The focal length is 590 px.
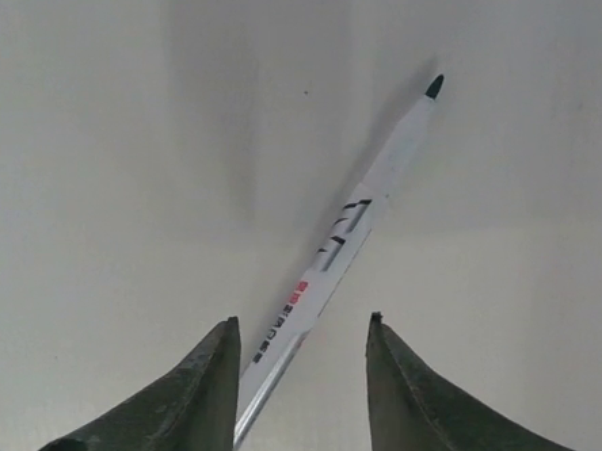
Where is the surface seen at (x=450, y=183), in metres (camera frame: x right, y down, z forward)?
(0.044, -0.012, 0.172)

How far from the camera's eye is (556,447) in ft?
0.245

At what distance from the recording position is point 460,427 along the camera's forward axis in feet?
0.263

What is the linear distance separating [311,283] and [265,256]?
1.6 centimetres

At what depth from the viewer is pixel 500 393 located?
0.612ft

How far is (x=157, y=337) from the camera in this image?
0.179 meters

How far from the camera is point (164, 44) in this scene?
162 mm

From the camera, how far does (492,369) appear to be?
0.185 metres

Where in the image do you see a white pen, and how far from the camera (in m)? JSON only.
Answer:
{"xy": [357, 221], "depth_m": 0.173}

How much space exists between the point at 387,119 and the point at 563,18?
5.6 centimetres

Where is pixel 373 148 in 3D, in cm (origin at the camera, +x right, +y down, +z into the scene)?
(2.1, -2.2, 16.9)

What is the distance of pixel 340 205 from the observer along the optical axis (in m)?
0.172

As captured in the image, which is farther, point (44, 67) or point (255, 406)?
point (255, 406)

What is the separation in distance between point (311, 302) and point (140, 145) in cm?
6.8

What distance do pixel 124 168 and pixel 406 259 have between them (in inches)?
3.41

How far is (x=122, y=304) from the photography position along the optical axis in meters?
0.176
